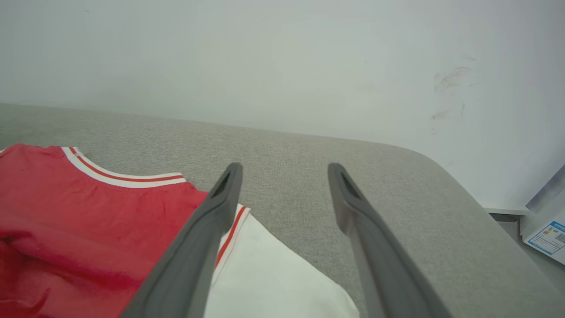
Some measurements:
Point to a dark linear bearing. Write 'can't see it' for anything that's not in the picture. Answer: can't see it
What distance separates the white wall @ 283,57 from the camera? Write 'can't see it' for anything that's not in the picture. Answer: 48.9 cm
